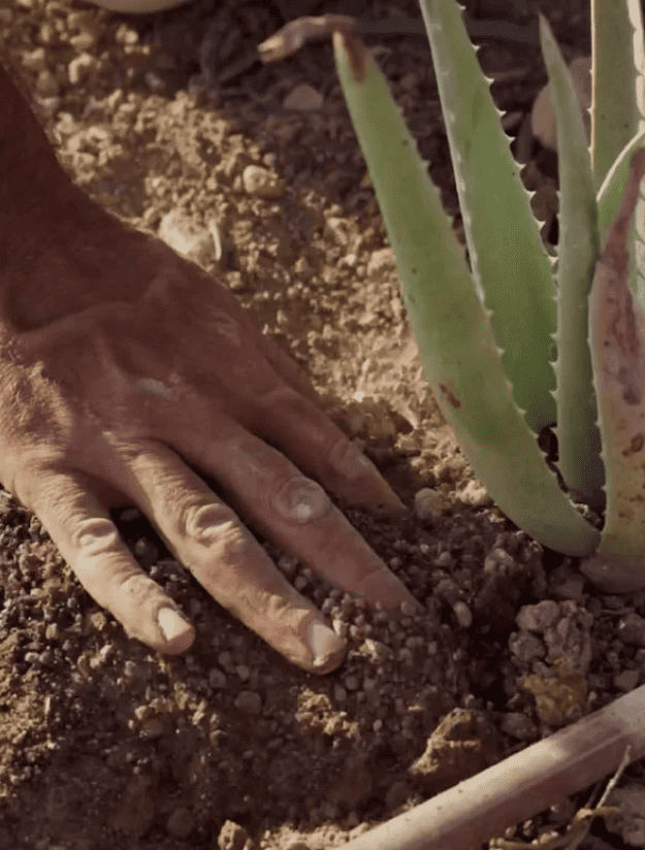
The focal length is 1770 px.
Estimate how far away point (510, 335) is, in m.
0.626
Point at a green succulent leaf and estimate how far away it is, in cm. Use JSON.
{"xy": [454, 313], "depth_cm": 54.8}
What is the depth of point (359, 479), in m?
0.663
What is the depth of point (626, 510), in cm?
59.7
